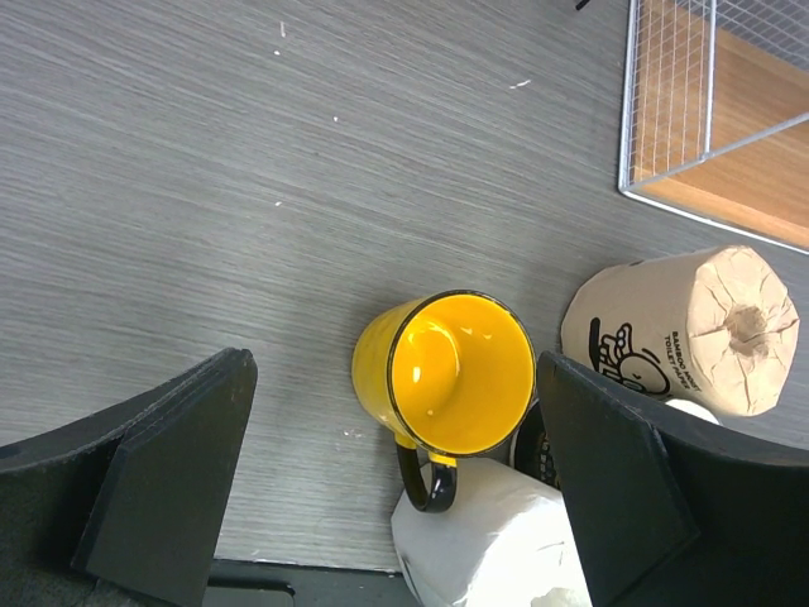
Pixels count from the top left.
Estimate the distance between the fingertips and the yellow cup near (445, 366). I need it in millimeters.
roughly 191 millimeters
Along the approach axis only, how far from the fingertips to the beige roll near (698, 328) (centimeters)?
roughly 8.8 centimeters
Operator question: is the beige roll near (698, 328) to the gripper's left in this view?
no
